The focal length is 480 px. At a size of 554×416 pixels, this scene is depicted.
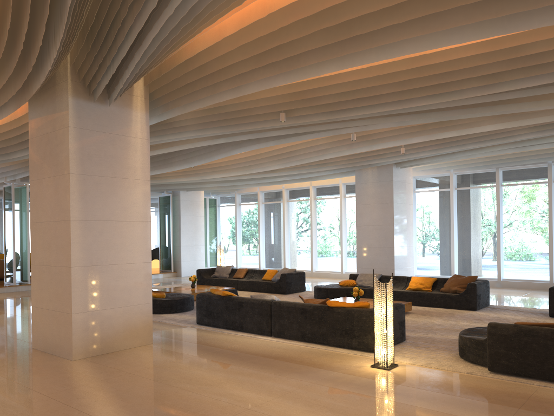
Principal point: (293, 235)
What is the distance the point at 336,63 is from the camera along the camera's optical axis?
18.1ft

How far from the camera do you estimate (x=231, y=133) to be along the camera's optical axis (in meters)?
9.42

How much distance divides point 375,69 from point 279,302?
372cm

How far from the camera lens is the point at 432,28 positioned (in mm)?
4679

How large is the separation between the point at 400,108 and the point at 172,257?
14.3 meters

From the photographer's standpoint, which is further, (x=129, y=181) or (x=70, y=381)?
(x=129, y=181)

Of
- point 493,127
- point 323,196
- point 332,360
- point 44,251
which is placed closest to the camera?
point 332,360

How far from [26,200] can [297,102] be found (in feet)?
37.8

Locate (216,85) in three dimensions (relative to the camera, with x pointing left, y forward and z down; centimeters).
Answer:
(106, 656, -205)

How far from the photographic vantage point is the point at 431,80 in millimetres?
6606

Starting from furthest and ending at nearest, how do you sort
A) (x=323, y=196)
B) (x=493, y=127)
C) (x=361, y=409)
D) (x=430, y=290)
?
(x=323, y=196) > (x=430, y=290) > (x=493, y=127) > (x=361, y=409)

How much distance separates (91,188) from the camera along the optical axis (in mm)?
6636

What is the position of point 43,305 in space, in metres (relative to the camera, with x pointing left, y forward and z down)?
(3.63, 6.94, 1.01)

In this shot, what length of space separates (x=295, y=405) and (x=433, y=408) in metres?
1.29

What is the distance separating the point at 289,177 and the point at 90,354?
10.6m

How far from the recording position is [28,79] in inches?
252

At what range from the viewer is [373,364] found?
5.94 m

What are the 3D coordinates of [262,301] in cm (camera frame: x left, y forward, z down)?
(51, 776, 107)

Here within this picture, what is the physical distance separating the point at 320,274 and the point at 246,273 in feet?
13.4

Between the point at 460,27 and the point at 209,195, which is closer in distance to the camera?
the point at 460,27

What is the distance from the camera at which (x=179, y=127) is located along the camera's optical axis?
29.3 feet

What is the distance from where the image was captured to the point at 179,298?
33.6ft

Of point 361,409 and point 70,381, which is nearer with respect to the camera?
point 361,409
